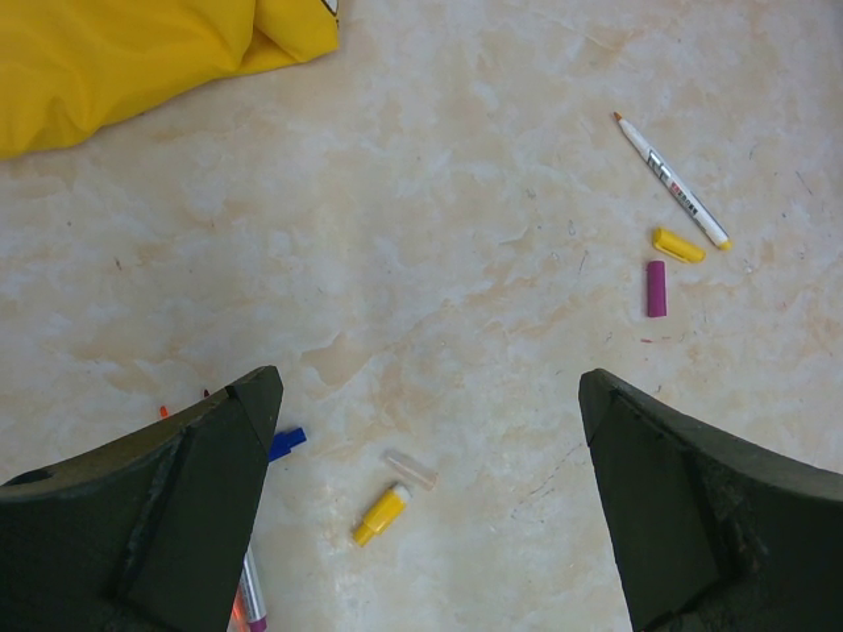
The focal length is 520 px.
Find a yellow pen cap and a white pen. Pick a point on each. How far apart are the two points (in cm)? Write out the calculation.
Yellow pen cap: pixel (672, 244), depth ≈ 37.4 cm
White pen: pixel (677, 187), depth ≈ 39.1 cm
Difference in the image plane ≈ 4.7 cm
Depth difference = 39.1 − 37.4 = 1.7 cm
Distance = √(difference in the image plane² + depth difference²) = √(4.7² + 1.7²) = 5.0 cm
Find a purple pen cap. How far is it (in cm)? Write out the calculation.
Location: (656, 277)
Opposite edges: (657, 261), (657, 316)
Size in pixels = 316 − 261 = 55 px
True size ≈ 4.0 cm
Depth = focal length × true size / size in pixels = 520 × 4.0 / 55 = 37.8 cm
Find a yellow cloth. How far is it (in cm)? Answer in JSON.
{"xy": [86, 65], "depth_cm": 26.3}
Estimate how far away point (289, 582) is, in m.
0.291
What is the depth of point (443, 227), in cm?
34.1
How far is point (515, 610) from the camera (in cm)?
32.2
